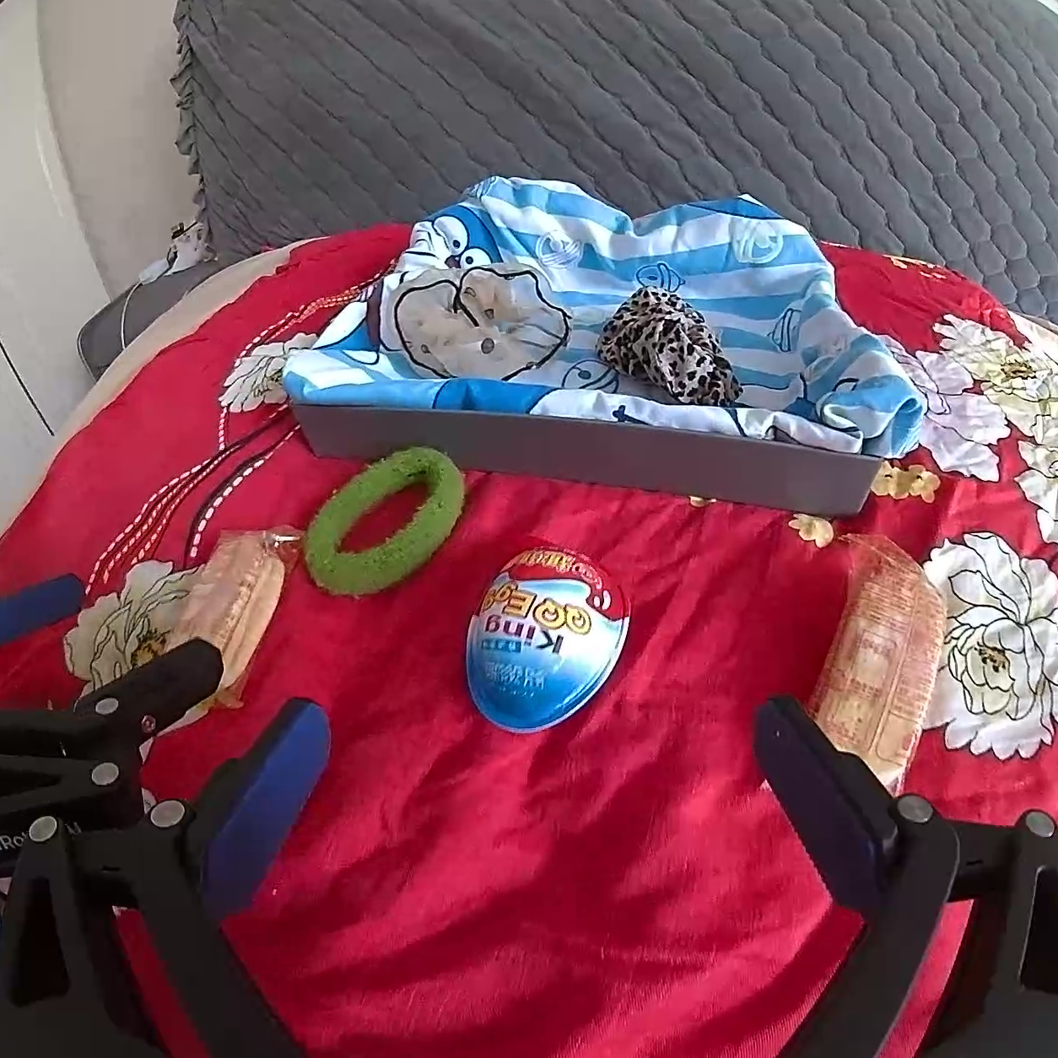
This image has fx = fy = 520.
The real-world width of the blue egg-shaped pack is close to 47 mm.
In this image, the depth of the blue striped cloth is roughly 304 mm.
